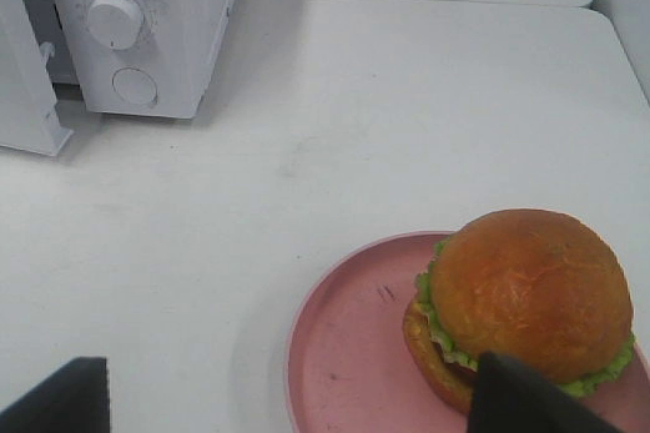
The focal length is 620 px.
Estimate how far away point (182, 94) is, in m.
0.507
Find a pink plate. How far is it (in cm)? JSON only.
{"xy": [351, 387], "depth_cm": 37.8}
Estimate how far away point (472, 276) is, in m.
0.327
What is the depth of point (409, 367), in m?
0.387
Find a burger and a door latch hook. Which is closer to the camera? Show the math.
Burger: at (529, 296), depth: about 31.1 cm
Door latch hook: at (46, 51), depth: about 48.1 cm
Compare the depths: 31.1 < 48.1
Closer to the camera: burger
